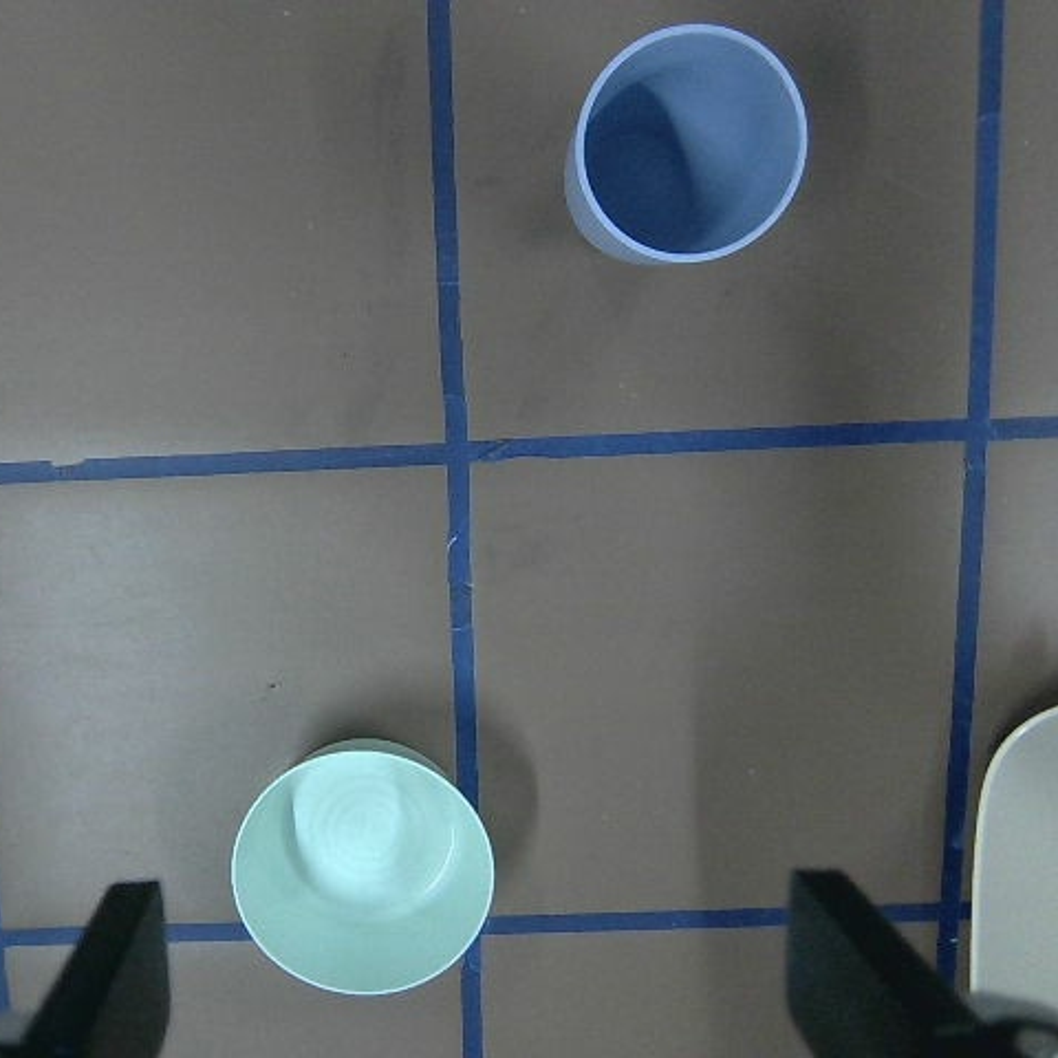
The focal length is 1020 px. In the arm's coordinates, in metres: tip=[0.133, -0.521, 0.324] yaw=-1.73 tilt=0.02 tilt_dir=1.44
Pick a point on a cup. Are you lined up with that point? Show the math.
Cup: at (362, 858)
Spot straight below the gripper: (442, 581)
Offset right in the image ≈ -0.041 m
Offset up in the image ≈ -0.139 m
Image right, in the arm's axes = (cos(yaw), sin(yaw)) = (cos(-1.73), sin(-1.73)) = (-0.159, -0.987)
Image up, in the arm's axes = (-sin(yaw), cos(yaw)) = (0.987, -0.159)
Move = offset right · image right + offset up · image up = -0.041 · (-0.159, -0.987) + (-0.139) · (0.987, -0.159) = (-0.131, 0.063) m
Goal = tip + move = (0.133, -0.521) + (-0.131, 0.063) = (0.002, -0.458) m
Distance to move = √((-0.131)² + 0.063²) = 0.145 m
Lined up (within 0.02 m)? 0.145 ≥ 0.02, so no
